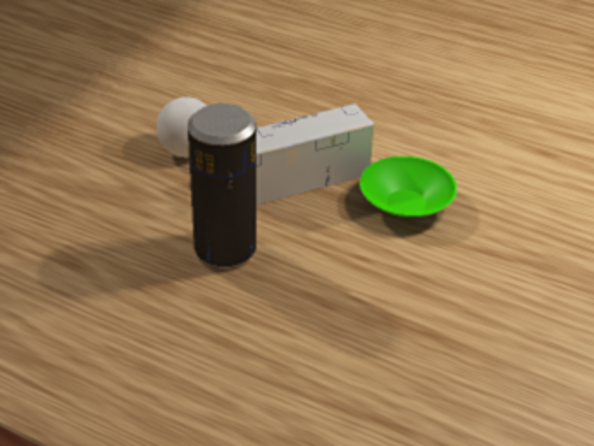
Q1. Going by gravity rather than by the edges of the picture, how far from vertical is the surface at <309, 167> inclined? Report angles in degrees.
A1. 0

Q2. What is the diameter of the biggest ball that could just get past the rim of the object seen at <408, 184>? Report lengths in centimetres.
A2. 8.0

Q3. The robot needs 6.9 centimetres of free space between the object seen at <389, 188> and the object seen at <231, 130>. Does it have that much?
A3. Yep

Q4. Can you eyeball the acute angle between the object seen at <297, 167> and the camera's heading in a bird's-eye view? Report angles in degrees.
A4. 64

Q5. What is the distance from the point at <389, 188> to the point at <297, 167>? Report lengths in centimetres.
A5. 8.8

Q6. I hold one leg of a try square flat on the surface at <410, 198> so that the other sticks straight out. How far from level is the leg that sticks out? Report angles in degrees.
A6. 88

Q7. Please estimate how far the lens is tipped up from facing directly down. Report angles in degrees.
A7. 50

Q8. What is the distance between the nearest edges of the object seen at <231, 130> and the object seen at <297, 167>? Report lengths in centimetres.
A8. 3.5

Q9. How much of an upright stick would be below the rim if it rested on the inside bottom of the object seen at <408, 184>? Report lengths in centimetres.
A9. 2.0

